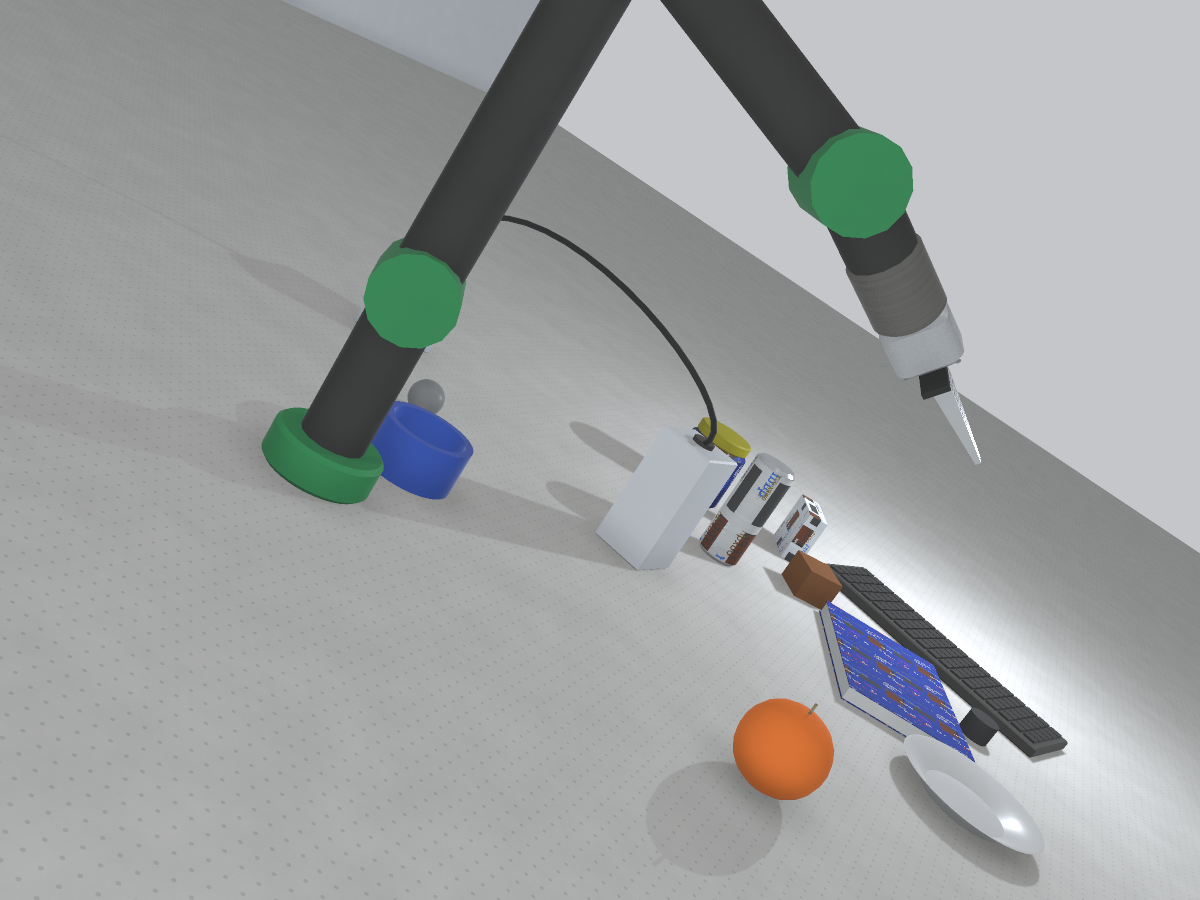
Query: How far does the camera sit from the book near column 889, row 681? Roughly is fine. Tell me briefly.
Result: Roughly 1.3 metres from the viewpoint.
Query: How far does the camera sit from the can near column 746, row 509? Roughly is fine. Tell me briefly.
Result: Roughly 1.4 metres from the viewpoint.
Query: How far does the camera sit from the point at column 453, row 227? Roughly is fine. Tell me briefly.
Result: Roughly 0.9 metres from the viewpoint.
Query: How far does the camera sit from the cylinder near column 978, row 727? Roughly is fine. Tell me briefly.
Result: Roughly 1.4 metres from the viewpoint.
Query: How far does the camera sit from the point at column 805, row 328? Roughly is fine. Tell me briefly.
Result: Roughly 4.3 metres from the viewpoint.
